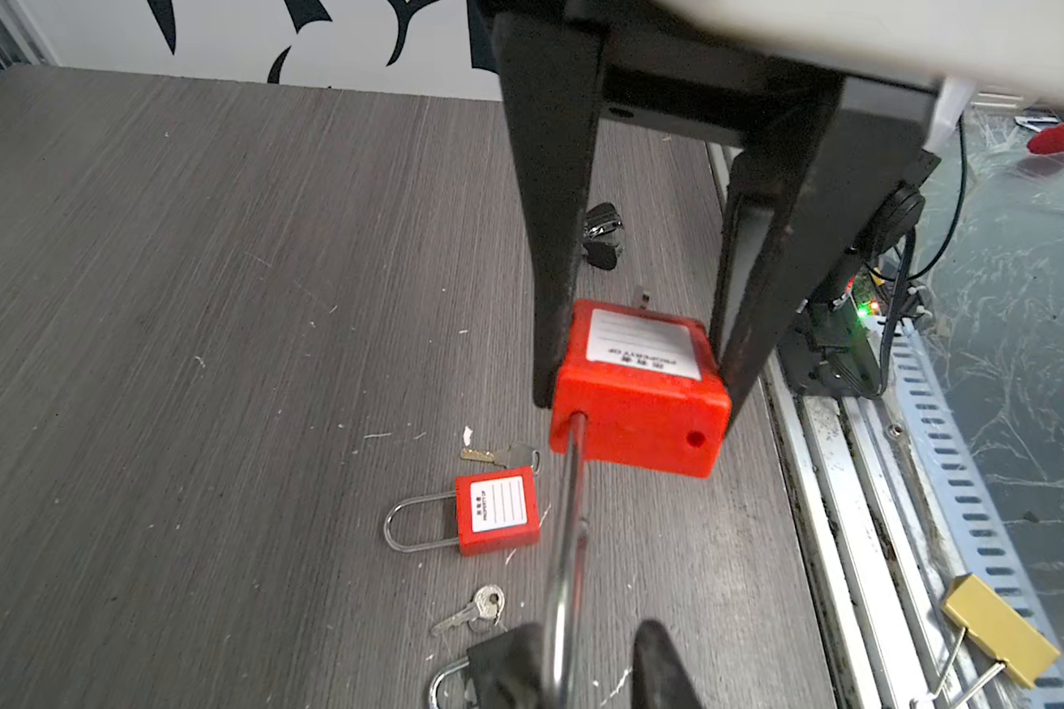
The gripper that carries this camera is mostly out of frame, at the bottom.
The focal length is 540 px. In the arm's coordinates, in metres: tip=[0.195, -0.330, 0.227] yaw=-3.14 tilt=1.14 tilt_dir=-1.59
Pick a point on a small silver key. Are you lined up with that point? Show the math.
Small silver key: at (488, 601)
Going straight down, the gripper lands at: (582, 659)
Gap right in the image ≈ -0.042 m
Gap up in the image ≈ 0.066 m
Image right, in the arm's axes = (cos(yaw), sin(yaw)) = (cos(-3.14), sin(-3.14)) = (-1.000, -0.002)
Image up, in the arm's axes = (-sin(yaw), cos(yaw)) = (0.002, -1.000)
Move = gap right * image right + gap up * image up = -0.042 * (-1.000, -0.002) + 0.066 * (0.002, -1.000) = (0.042, -0.066) m
Goal = tip + move = (0.195, -0.330) + (0.042, -0.066) = (0.237, -0.396) m
Distance to move = sqrt(0.042^2 + (-0.066)^2) = 0.078 m
Lined up (within 0.02 m)? 0.078 >= 0.02, so no
